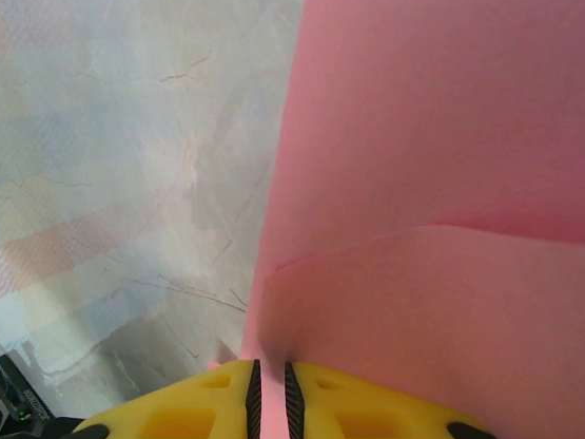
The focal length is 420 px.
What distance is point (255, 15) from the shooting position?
0.065 m

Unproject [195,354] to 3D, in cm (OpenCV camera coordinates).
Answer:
(-2.9, 4.0, 12.2)

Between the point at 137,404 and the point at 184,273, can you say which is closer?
the point at 137,404

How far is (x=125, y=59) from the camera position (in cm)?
9.1

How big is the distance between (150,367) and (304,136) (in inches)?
4.79

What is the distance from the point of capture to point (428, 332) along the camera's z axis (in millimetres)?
65

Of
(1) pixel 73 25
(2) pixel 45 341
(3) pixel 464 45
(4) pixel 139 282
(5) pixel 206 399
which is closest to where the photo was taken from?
(3) pixel 464 45

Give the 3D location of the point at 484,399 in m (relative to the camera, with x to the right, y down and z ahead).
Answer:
(0.029, 0.027, 0.063)

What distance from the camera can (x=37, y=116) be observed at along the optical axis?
13.7 cm

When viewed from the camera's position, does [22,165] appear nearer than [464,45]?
No

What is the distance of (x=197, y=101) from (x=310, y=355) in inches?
2.21

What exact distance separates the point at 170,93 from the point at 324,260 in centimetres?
4.7

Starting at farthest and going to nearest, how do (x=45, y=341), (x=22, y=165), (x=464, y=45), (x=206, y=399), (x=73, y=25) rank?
(x=45, y=341) → (x=22, y=165) → (x=73, y=25) → (x=206, y=399) → (x=464, y=45)

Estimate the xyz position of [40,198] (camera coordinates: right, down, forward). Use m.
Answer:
(-0.104, -0.009, 0.165)

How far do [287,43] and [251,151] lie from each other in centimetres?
2.1

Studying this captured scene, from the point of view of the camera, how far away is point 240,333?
0.332ft

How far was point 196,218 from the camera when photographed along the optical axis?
9.6cm

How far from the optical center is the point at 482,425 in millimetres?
64

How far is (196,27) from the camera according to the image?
0.242ft

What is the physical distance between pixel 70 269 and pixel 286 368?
0.128 metres

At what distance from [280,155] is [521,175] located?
0.122ft

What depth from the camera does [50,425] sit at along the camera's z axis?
0.454 ft

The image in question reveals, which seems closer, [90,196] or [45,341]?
[90,196]
